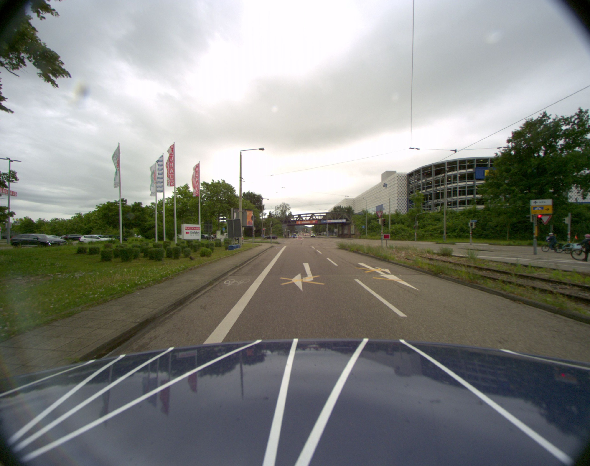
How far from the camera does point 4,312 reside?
13.3 ft

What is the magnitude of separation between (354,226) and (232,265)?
5483 cm

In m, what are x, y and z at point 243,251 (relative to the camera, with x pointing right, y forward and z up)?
(-4.14, 16.24, -1.27)

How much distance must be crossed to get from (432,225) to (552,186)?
17620 mm

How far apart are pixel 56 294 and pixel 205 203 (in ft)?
139

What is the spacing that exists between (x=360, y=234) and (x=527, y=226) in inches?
1237

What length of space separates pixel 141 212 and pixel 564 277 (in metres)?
45.0

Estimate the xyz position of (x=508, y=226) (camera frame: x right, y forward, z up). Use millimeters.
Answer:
(37326, 36461, 1647)

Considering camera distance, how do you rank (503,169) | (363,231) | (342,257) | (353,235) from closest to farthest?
(342,257) < (503,169) < (363,231) < (353,235)

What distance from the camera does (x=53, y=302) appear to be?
4.62 meters

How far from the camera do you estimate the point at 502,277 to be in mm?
8086

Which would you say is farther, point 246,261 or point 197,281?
point 246,261

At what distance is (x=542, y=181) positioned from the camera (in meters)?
32.6

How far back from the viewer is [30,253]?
1397 cm

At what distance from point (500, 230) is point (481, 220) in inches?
136

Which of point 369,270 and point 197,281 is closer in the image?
point 197,281

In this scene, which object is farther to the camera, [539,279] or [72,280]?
[539,279]

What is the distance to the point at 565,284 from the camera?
22.4 feet

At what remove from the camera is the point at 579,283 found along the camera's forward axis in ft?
22.1

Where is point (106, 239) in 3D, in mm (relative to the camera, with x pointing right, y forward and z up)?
(-25690, 28107, -578)

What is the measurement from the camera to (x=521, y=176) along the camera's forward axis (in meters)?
34.9

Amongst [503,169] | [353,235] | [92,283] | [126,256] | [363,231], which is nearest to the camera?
[92,283]

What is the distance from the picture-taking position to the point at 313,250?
18.9 m
